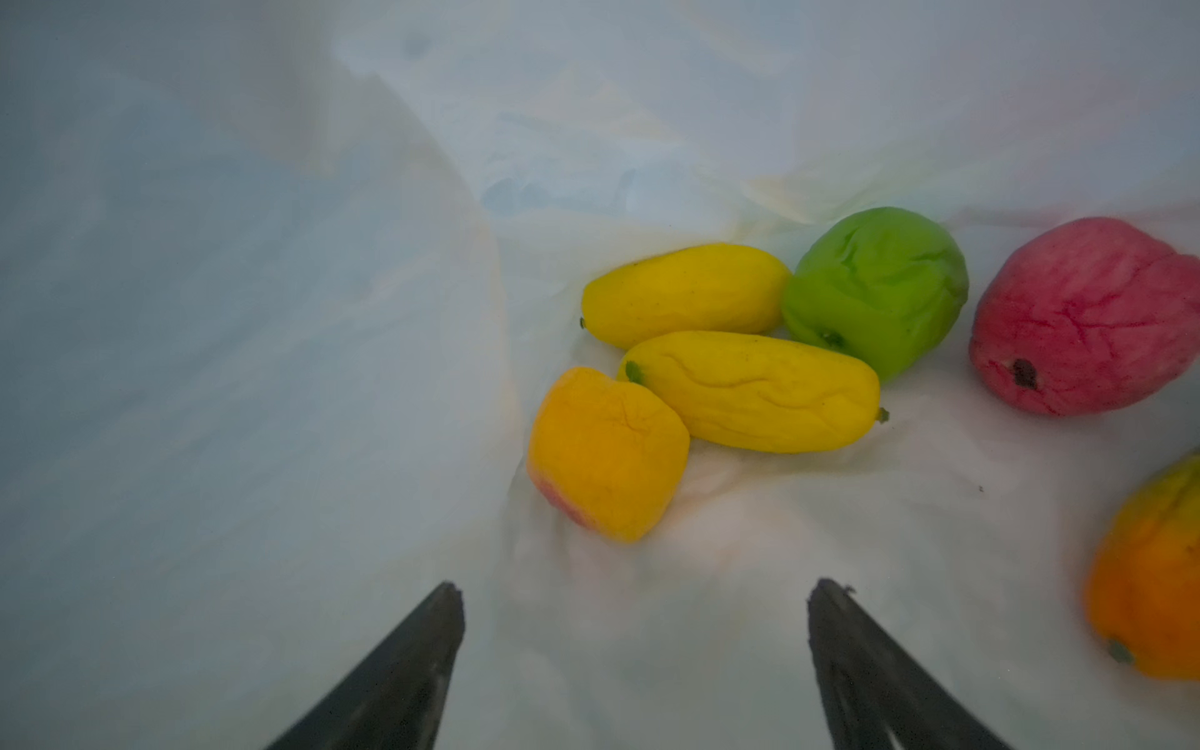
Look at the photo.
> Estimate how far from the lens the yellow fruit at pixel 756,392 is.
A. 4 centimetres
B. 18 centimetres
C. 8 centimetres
B
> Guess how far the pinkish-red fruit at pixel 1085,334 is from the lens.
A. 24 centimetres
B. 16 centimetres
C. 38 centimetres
B
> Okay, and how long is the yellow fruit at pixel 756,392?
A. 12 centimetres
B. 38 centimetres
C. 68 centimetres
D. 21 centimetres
A
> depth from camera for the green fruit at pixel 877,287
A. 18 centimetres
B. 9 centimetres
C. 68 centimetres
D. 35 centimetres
A
